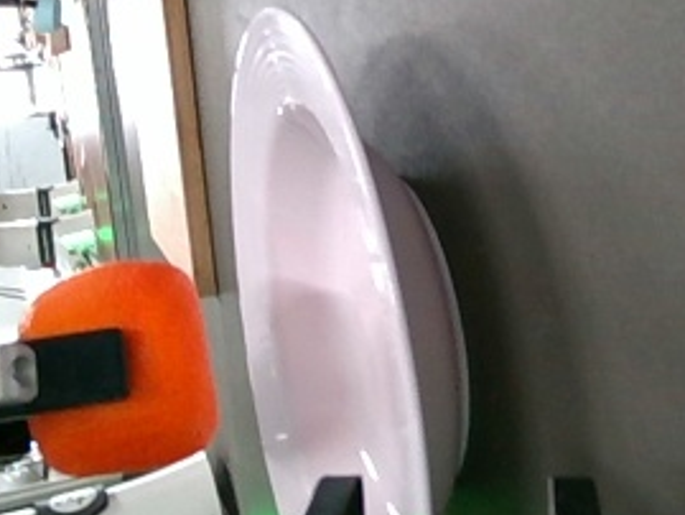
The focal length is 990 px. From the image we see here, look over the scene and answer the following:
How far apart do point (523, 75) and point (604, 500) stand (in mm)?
98

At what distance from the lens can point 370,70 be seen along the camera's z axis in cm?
33.0

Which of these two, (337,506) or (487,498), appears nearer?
(337,506)

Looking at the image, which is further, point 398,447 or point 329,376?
point 329,376

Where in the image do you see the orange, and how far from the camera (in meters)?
[174,370], 0.384 meters

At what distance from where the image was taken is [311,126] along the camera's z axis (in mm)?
333

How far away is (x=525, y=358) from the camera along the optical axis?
24.4cm

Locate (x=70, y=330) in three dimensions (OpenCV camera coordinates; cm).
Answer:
(-9.8, 2.6, 38.4)

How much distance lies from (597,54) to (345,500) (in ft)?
0.324

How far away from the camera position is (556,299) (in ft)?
0.733

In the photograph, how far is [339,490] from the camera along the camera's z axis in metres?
0.162

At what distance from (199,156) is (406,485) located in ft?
1.546

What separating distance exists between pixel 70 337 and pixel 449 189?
0.171m

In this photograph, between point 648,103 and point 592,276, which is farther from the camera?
point 592,276

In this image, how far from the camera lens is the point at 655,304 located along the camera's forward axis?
18.4cm

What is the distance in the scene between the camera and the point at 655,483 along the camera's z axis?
0.636 ft

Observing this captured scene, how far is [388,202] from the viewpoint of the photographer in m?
0.264

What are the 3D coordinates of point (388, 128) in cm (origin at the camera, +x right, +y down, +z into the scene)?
(1.5, -4.2, 32.0)
